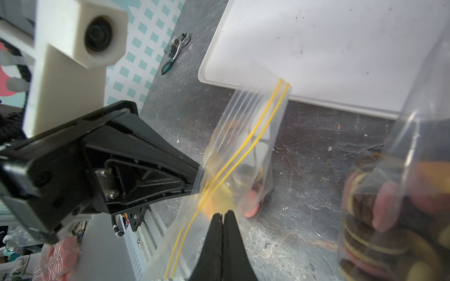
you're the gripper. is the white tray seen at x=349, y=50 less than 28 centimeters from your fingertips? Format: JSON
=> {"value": true}
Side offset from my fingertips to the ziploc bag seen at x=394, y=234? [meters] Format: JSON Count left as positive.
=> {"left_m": -0.101}
